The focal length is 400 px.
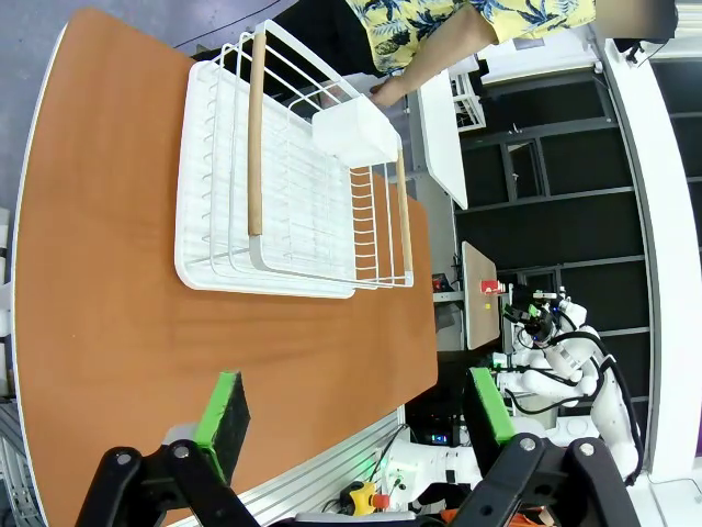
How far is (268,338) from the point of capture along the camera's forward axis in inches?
22.13

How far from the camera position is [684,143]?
143.76 inches

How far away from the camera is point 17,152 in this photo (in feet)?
2.77

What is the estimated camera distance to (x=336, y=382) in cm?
71.2

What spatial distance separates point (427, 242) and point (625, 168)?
463.0 cm

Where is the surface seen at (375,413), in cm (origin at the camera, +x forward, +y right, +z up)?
(84.0, 5.5, -31.7)

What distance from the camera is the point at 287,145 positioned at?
64.8cm

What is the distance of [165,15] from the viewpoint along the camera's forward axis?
125.2 centimetres

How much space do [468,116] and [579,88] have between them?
1746mm

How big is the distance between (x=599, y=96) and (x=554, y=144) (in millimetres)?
1018

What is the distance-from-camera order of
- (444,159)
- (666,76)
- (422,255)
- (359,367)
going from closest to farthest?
(359,367) < (422,255) < (444,159) < (666,76)

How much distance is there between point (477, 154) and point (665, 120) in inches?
108.61

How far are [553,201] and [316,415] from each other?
508.4cm

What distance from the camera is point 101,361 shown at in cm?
33.0

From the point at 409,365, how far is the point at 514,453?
972 mm

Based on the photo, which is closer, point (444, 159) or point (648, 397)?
point (444, 159)

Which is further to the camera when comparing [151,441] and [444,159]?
[444,159]

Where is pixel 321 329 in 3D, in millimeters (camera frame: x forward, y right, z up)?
(687, -50, -105)

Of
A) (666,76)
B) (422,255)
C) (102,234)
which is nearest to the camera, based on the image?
(102,234)

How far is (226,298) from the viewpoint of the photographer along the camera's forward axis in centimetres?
49.8

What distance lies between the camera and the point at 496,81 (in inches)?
194.60

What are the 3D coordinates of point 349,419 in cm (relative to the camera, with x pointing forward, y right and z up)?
(73.8, -0.2, -29.2)
